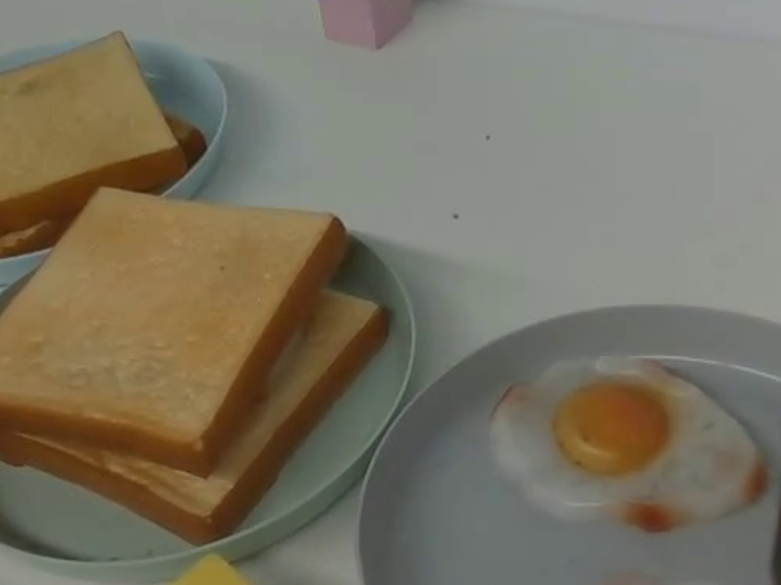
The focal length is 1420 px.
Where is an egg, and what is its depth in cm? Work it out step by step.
Pixel: (618, 444)
Opposite edges: (490, 443), (755, 443)
Size in the image = 755 - 490 = 265 px
Physical size ≈ 8.5 cm
Depth = focal length * physical size / size in the image = 1420 * 8.5 / 265 = 45.5 cm
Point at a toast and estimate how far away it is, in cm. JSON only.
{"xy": [123, 358], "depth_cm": 50.1}
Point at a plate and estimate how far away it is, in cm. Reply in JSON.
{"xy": [25, 512], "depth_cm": 50.5}
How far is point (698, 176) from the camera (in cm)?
59.5
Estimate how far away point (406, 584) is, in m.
0.446
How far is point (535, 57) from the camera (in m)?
0.689
